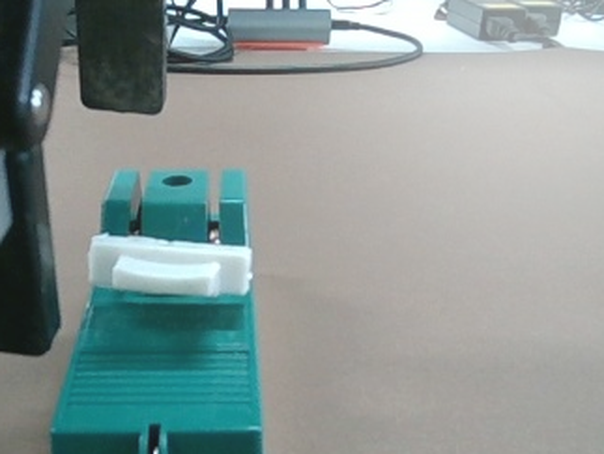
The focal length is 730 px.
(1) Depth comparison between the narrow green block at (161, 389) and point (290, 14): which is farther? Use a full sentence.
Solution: Between the narrow green block at (161, 389) and point (290, 14), the object deeper in the scene is point (290, 14).
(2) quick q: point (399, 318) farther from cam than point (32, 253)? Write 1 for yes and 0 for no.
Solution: 1
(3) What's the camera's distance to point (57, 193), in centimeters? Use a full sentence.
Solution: Along the camera's viewing axis, point (57, 193) is 32.3 centimetres out.
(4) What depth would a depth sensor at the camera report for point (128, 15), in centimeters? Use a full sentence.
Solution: The range from the camera to point (128, 15) is 18.3 centimetres.
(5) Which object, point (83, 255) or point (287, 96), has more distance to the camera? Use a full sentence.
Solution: Out of point (83, 255) and point (287, 96), the one further from the camera is point (287, 96).
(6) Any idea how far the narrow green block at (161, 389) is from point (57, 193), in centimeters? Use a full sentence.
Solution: The direct distance between the narrow green block at (161, 389) and point (57, 193) works out to 19.8 centimetres.
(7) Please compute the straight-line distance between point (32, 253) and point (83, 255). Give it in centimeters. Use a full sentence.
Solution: The Euclidean distance from point (32, 253) to point (83, 255) measures 15.4 centimetres.
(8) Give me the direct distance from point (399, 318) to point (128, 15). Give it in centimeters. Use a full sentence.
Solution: Between point (399, 318) and point (128, 15), the distance is 12.5 centimetres.
